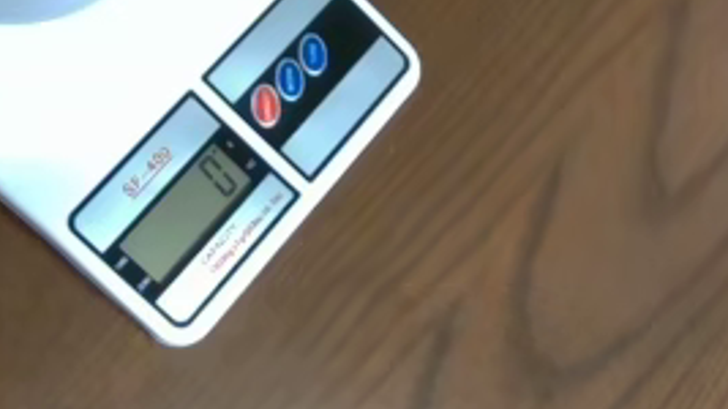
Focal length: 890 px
Prompt: Ranking the point at (691, 6) and the point at (156, 162) by distance from the camera, which comes out farther?
Response: the point at (691, 6)

Prompt: In this image, is the point at (20, 23) over 56 cm away from the camera? (Y/N)
Response: N

Prompt: Which of the point at (595, 31) and the point at (39, 219) is the camera farther from?
Response: the point at (595, 31)

Prompt: Is the point at (260, 96) less than 20 cm from the camera? (Y/N)
Response: N

Prompt: What's the z-distance of the point at (593, 374) from the camera (cm)?
Response: ~36.1 cm

Prompt: What's the distance between the point at (39, 219) and the point at (20, 23) (cm)?
Response: ~6.5 cm

Prompt: Compute the norm of the vector from the point at (156, 162) to the point at (691, 6). I need it in cm.
Response: ~26.2 cm

